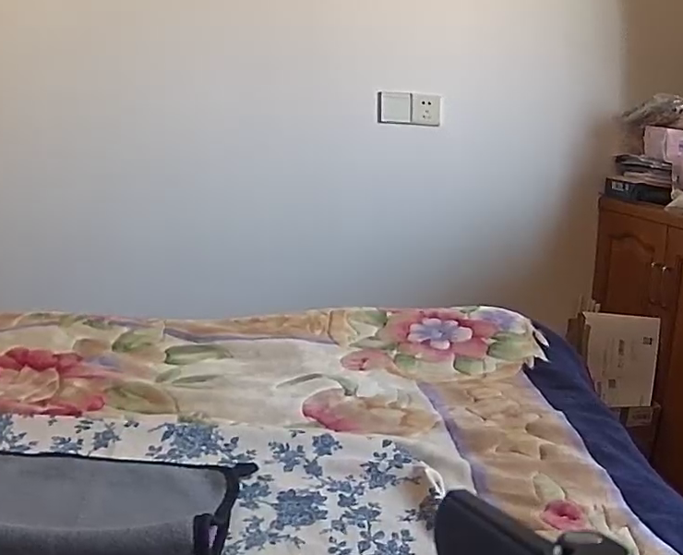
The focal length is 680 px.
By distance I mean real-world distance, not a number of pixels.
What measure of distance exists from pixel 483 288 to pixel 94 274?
108.2 centimetres

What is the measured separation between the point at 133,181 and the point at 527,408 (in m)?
1.295

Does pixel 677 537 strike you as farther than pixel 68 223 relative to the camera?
No

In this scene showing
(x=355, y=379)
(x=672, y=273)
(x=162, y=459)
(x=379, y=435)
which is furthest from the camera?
(x=672, y=273)

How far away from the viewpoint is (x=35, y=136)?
5.613 feet

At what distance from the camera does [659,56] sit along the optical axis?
1825 mm

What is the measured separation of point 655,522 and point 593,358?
112.1cm

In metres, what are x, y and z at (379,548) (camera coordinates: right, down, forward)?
(0.034, 0.201, 0.486)

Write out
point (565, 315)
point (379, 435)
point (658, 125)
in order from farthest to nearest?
1. point (565, 315)
2. point (658, 125)
3. point (379, 435)

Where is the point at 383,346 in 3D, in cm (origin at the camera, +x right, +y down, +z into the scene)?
(6.5, 10.4, 104.3)

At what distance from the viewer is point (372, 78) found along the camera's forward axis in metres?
1.778

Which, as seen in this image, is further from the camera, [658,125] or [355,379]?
[658,125]

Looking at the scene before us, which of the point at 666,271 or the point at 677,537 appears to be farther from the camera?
the point at 666,271

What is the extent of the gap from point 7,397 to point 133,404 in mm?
169

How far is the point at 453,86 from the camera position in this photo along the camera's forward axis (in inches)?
70.91

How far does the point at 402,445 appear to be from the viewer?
694 millimetres

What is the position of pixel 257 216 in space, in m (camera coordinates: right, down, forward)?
(-0.220, -0.163, 1.814)

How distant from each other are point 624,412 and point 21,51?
5.981 ft

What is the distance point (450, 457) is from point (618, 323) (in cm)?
111.0

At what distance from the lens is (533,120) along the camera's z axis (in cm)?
183.2

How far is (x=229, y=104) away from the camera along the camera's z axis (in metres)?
1.755

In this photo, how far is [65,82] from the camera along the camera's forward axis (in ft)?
5.563

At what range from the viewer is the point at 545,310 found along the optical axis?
1932mm
